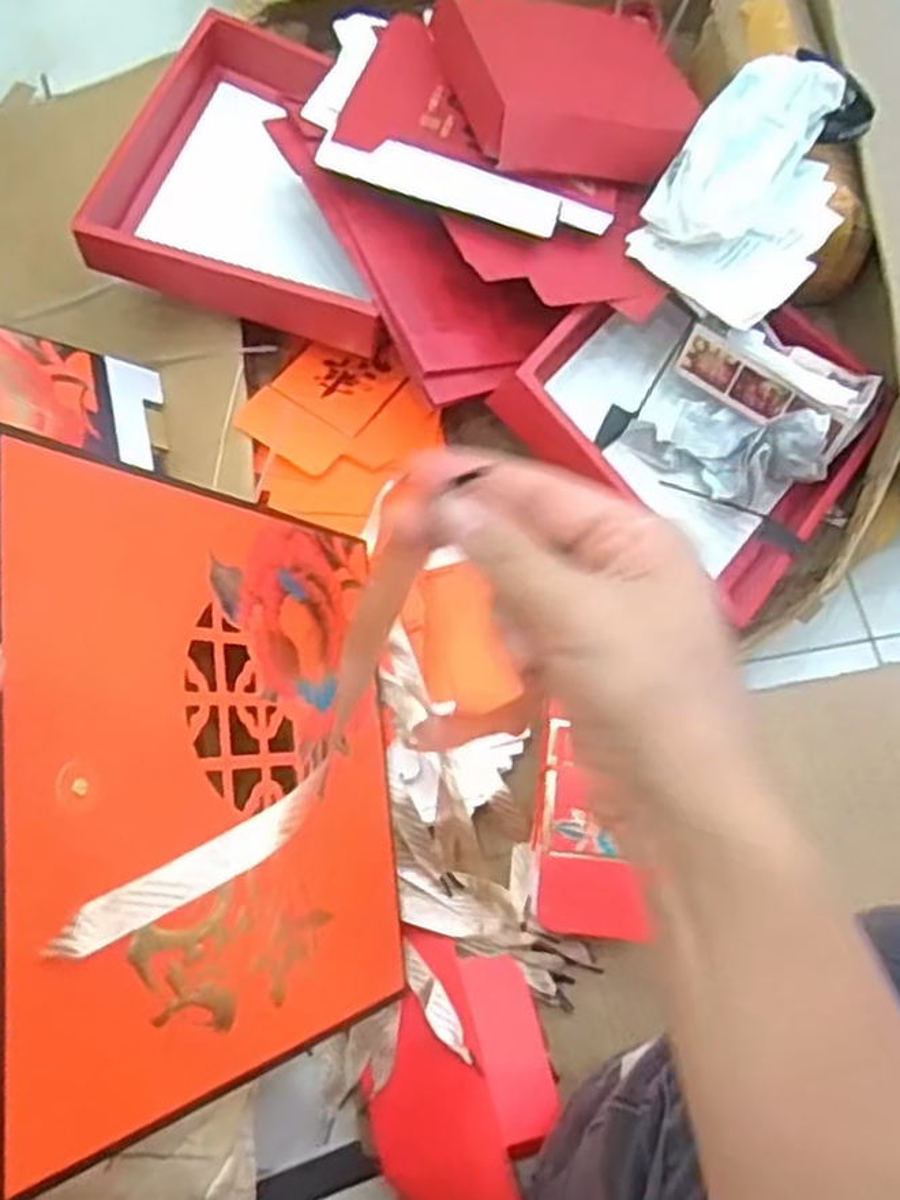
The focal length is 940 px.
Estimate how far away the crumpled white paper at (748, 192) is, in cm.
79.9
